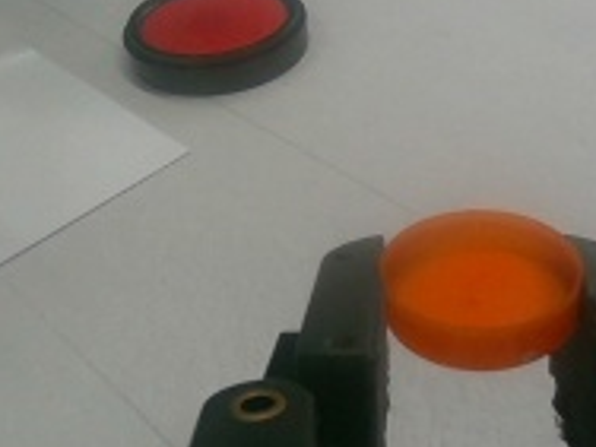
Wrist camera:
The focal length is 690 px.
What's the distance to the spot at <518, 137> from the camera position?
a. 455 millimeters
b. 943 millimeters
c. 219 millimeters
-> c. 219 millimeters
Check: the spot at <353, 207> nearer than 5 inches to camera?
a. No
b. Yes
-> a. No
